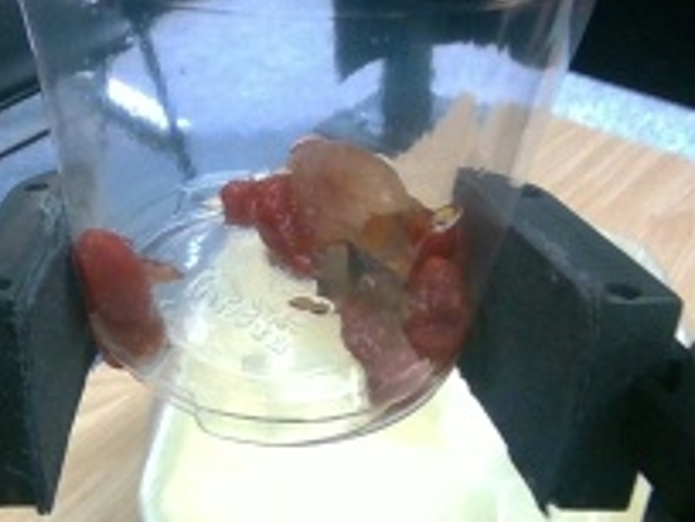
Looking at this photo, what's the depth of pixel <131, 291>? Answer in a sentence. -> The camera is separated from pixel <131, 291> by 3.3 in.
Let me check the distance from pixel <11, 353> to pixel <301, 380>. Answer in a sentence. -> The real-world distance between pixel <11, 353> and pixel <301, 380> is approximately 1.3 in.
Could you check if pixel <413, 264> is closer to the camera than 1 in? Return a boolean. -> False
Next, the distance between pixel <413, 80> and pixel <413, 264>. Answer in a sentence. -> The real-world distance between pixel <413, 80> and pixel <413, 264> is approximately 0.8 in.
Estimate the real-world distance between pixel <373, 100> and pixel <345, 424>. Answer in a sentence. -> Pixel <373, 100> and pixel <345, 424> are 1.6 in apart.
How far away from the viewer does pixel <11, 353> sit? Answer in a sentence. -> Looking through the camera, pixel <11, 353> is about 2.9 in away.
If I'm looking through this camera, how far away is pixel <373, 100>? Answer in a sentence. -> Measured from the camera, pixel <373, 100> is 2.7 in away.
